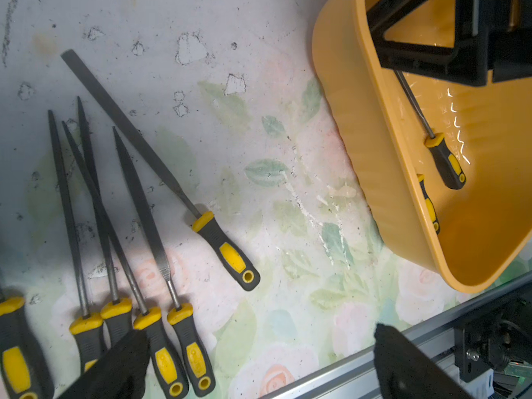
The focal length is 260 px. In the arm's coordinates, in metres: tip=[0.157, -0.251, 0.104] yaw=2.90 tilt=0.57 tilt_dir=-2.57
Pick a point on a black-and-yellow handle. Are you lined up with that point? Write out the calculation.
Black-and-yellow handle: at (24, 371)
Where the gripper would land: (207, 249)
Error right in the image ≈ -0.101 m
Error up in the image ≈ -0.045 m
Image right, in the arm's axes = (cos(yaw), sin(yaw)) = (cos(2.90), sin(2.90)) = (-0.971, 0.239)
Image up, in the arm's axes = (-sin(yaw), cos(yaw)) = (-0.239, -0.971)
Move = error right × image right + error up × image up = -0.101 × (-0.971, 0.239) + (-0.045) × (-0.239, -0.971) = (0.109, 0.020) m
Target = tip + move = (0.157, -0.251) + (0.109, 0.020) = (0.266, -0.231) m
Distance to move = √(0.109² + 0.020²) = 0.111 m
Lined up (within 0.02 m)? 0.111 ≥ 0.02, so no
